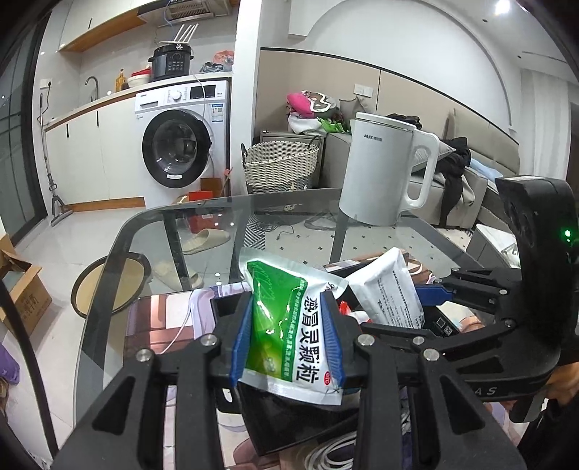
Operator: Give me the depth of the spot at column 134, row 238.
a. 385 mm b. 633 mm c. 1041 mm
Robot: a.
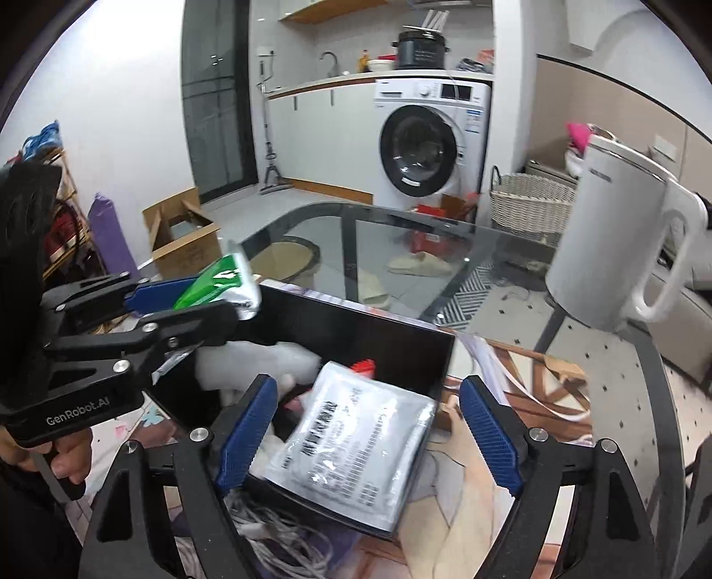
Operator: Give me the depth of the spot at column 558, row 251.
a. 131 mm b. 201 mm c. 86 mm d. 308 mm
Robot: d.
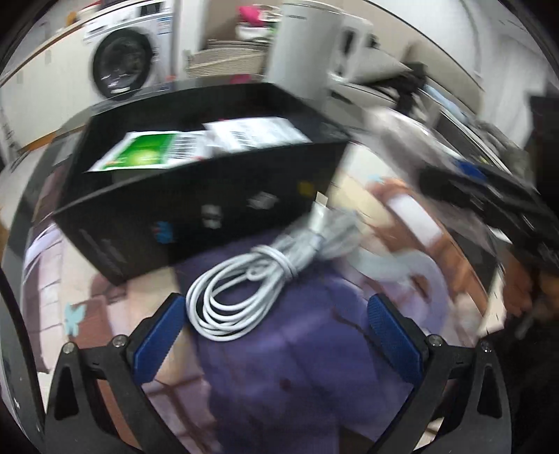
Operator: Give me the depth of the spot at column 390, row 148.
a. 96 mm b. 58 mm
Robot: a.
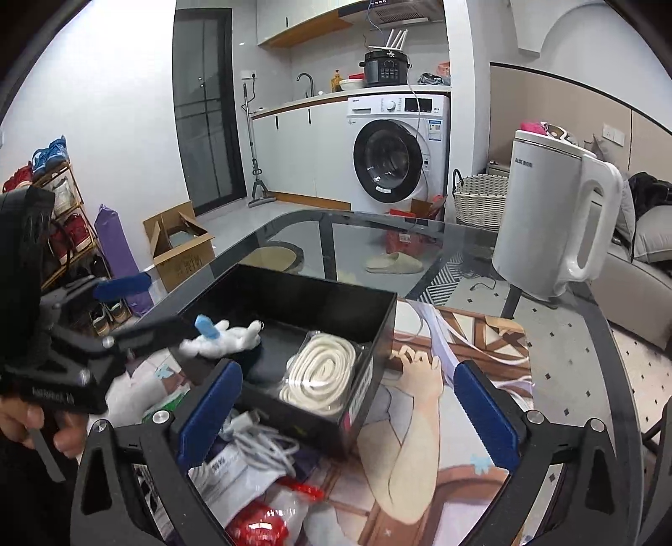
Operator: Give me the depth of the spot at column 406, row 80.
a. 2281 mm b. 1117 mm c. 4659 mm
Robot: b.
